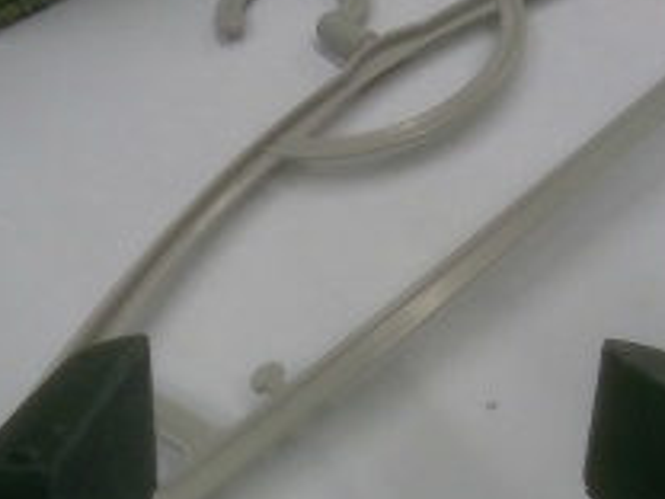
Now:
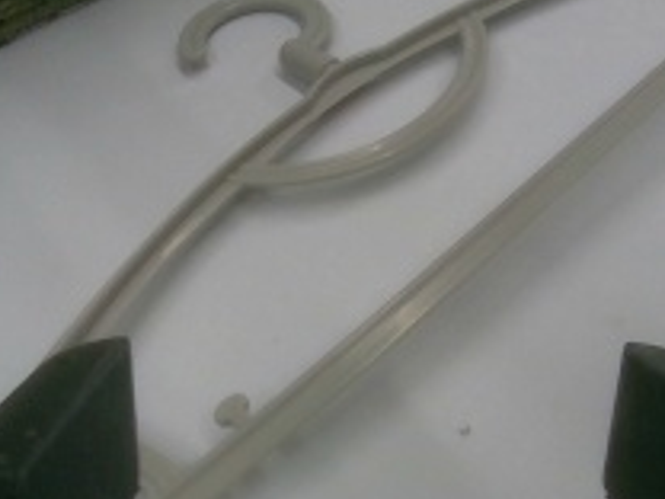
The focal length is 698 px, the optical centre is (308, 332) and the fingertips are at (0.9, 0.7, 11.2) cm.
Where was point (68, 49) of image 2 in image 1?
[106, 15]
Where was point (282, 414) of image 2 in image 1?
[312, 387]
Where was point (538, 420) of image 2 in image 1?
[562, 398]
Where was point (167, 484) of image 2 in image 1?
[204, 446]
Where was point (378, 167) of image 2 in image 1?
[413, 144]
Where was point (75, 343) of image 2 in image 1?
[101, 332]
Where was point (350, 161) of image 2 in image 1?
[384, 137]
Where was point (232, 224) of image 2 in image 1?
[269, 195]
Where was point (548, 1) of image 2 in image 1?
out of view
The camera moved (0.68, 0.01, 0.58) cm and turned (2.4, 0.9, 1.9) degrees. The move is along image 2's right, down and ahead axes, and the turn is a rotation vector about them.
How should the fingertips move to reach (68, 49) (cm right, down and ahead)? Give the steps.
Match in image 1: (106, 15)
Lens distortion: small
Corrected for the turn = (106, 15) rotated by (-2.4, -0.9, -1.9) degrees = (88, 55)
Shift in x = 88 - 68 = 20 px
Pixels from centre = 88 - 308 = -220 px
Depth = (focal length * move right - pixels from centre * move ahead) / shift = (698 * 0.68 - (-220) * 0.58) / 20 = (474.64 - (-127.6)) / 20 = 602.24 / 20 = 30.1 cm
Right of the camera = (x - centre x) * depth / focal length = (68 - 308) * 30.1 / 698 = -10.3 cm
Down from the camera = (y - centre y) * depth / focal length = (49 - 332) * 30.1 / 698 = -12.2 cm
Offset = (right, down, depth) - fingertips = (-10.3, -12.2, 30.1) - (0.9, 0.7, 11.2) = (-11.2, -12.9, 18.9) cm
If I closed now, would that point be between the fingertips? no
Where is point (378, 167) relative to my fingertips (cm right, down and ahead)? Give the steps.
Match in image 1: (413, 144)
Lens distortion: small
Corrected for the turn = (413, 144) rotated by (-2.4, -0.9, -1.9) degrees = (395, 172)
Shift in x = 395 - 378 = 17 px
Pixels from centre = 395 - 308 = 87 px
Depth = (focal length * move right - pixels from centre * move ahead) / shift = (698 * 0.68 - 87 * 0.58) / 17 = (474.64 - 50.46) / 17 = 424.18 / 17 = 25.0 cm
Right of the camera = (x - centre x) * depth / focal length = (378 - 308) * 25.0 / 698 = 2.5 cm
Down from the camera = (y - centre y) * depth / focal length = (167 - 332) * 25.0 / 698 = -5.9 cm
Offset = (right, down, depth) - fingertips = (2.5, -5.9, 25.0) - (0.9, 0.7, 11.2) = (1.6, -6.6, 13.8) cm
If I closed now, would that point be between the fingertips? no
